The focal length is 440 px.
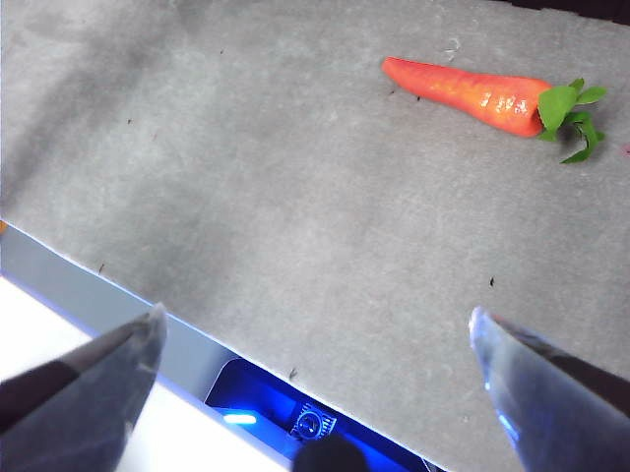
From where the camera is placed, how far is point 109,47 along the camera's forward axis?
512 mm

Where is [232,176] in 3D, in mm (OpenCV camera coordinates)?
(-83, -54, 409)

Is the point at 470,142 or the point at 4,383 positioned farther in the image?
the point at 470,142

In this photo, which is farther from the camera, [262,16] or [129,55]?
[129,55]

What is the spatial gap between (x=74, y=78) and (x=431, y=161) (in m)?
0.42

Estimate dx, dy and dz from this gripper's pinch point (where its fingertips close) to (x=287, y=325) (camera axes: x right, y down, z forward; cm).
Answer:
(-2.8, 4.7, 21.9)

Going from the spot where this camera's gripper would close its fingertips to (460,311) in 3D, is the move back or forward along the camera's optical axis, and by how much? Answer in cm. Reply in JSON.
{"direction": "forward", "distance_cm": 18.3}

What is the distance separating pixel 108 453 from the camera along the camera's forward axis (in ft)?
0.33

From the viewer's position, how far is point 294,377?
1.112 ft

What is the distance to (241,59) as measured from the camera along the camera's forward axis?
0.45 meters

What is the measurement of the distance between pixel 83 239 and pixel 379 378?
31.7 cm

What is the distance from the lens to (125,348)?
10.5 cm

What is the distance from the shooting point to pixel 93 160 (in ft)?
1.53

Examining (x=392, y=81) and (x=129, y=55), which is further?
(x=129, y=55)

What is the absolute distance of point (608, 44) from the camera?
13.40 inches

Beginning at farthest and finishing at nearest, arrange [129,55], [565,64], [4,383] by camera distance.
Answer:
1. [129,55]
2. [565,64]
3. [4,383]

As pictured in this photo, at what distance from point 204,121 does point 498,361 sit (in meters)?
0.39

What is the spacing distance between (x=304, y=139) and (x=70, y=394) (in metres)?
0.33

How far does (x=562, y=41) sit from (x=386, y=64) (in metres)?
0.14

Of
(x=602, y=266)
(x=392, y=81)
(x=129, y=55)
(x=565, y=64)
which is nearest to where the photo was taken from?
(x=602, y=266)

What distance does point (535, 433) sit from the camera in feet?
0.34

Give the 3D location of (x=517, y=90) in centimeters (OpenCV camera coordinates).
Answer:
(13.6, -10.1, 31.2)

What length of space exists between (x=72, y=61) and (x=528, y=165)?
1.677 ft

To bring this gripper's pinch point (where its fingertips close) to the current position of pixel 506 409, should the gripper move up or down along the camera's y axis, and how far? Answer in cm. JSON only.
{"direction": "down", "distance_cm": 1.9}

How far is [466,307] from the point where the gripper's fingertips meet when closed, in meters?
0.21

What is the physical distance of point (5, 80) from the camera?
55.6cm

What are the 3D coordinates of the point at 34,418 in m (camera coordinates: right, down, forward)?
(-0.050, 0.032, 0.077)
